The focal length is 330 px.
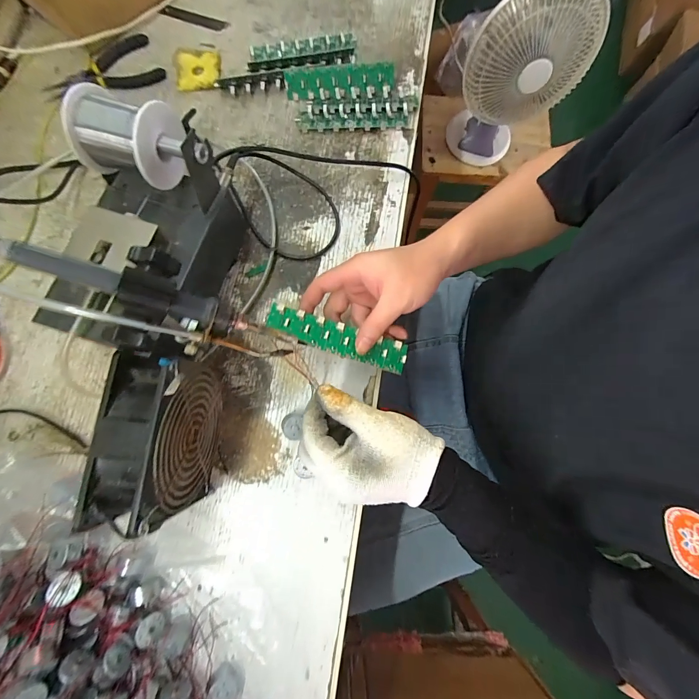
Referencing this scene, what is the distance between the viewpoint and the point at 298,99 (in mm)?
417

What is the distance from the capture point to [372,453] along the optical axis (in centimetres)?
24.8

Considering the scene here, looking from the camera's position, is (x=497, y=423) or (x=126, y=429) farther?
(x=497, y=423)

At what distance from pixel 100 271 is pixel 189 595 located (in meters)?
0.294

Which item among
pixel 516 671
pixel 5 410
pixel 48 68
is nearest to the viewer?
pixel 5 410

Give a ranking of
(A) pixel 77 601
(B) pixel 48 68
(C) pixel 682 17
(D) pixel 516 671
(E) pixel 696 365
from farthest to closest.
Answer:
(C) pixel 682 17 → (D) pixel 516 671 → (B) pixel 48 68 → (A) pixel 77 601 → (E) pixel 696 365

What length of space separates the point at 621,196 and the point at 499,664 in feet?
2.274

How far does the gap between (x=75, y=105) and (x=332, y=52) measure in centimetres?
30.4

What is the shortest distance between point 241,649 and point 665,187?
50.0 cm

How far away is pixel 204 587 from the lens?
303 mm

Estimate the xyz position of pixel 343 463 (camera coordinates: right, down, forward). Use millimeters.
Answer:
(-4, 87, 250)

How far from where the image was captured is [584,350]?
28.9 centimetres

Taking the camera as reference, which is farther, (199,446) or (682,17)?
(682,17)

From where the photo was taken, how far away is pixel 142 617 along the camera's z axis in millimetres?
279

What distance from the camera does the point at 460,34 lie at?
0.911 m

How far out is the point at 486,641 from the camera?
0.586m

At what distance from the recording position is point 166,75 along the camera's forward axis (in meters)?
0.429

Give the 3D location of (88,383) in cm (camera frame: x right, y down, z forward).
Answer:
(-27.3, 3.6, 34.1)

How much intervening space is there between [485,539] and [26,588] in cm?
39.2

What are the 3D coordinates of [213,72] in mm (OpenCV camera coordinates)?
(-175, -355, 419)

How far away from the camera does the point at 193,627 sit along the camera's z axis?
0.962ft

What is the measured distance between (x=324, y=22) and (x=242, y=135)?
0.207 metres
